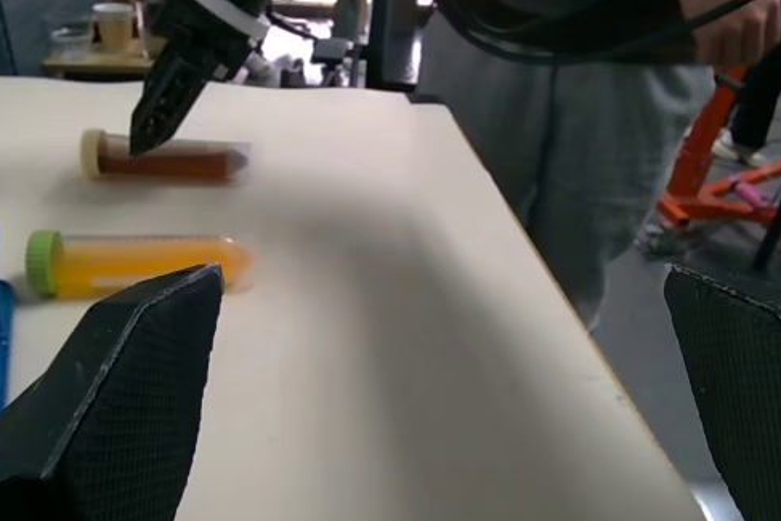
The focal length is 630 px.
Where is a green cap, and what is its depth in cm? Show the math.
Location: (45, 244)
Opposite edges: (43, 231), (43, 294)
Span in pixels = 294 - 231 = 63 px
Real span ~ 3.2 cm
Depth = focal length * real span / span in pixels = 630 * 3.2 / 63 = 32.0 cm
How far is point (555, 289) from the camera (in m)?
0.375
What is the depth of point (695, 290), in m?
0.092
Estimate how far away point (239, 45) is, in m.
0.405
